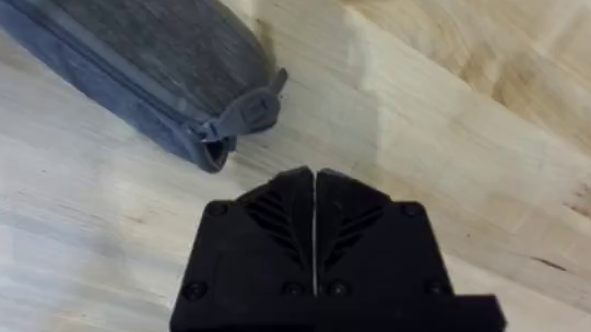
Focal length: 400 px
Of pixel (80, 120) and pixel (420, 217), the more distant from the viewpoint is pixel (80, 120).
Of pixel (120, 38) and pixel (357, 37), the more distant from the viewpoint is pixel (357, 37).
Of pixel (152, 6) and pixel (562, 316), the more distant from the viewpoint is pixel (562, 316).
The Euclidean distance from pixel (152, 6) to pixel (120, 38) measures 1.0in.
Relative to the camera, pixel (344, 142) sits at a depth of 12.0in.
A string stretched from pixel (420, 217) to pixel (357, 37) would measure 6.2in.
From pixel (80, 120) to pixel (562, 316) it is 19.7in.
